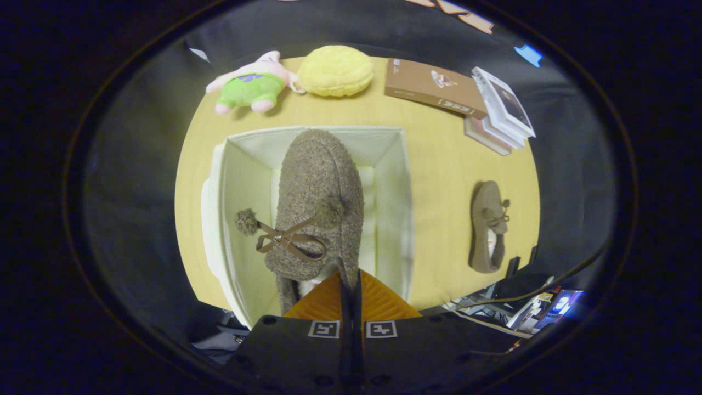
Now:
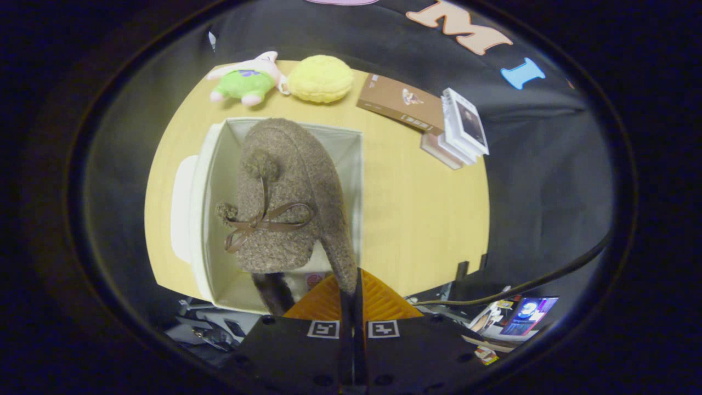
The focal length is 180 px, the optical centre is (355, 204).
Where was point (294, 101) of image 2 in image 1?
[312, 98]
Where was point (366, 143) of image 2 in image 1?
[406, 137]
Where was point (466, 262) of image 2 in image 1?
[517, 258]
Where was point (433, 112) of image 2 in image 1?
[471, 93]
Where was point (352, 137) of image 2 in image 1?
[390, 136]
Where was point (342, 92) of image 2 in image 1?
[364, 81]
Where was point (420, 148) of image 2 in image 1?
[465, 135]
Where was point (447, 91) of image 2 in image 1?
[476, 70]
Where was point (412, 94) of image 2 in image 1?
[442, 76]
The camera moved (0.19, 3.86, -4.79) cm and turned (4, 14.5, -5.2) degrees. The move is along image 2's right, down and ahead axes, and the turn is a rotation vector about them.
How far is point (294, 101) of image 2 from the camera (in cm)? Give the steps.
Match in image 1: (312, 98)
Lens distortion: too large to triangulate
Depth by eye ≈ 36.0 cm
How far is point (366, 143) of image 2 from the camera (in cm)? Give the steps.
Match in image 1: (406, 137)
Lens distortion: too large to triangulate
Depth by eye ≈ 41.8 cm
